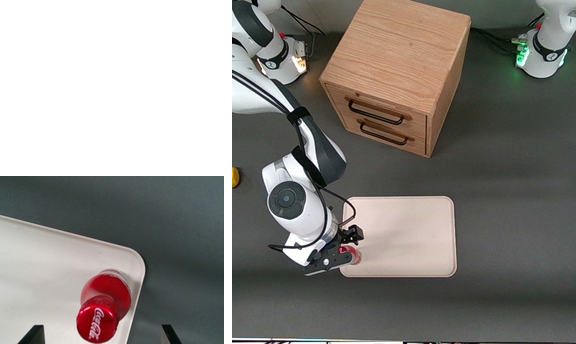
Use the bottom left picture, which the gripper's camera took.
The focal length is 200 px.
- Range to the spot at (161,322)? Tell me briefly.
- 31.3 centimeters, roughly.
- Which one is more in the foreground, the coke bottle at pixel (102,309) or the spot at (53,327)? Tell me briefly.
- The coke bottle at pixel (102,309) is closer to the camera.
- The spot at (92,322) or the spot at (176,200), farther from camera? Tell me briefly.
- Probably the spot at (176,200).
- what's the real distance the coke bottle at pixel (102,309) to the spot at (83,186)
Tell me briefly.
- I get 24.0 centimeters.
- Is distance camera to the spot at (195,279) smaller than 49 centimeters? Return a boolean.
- true
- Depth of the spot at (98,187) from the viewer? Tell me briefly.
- 31.4 centimeters from the camera.
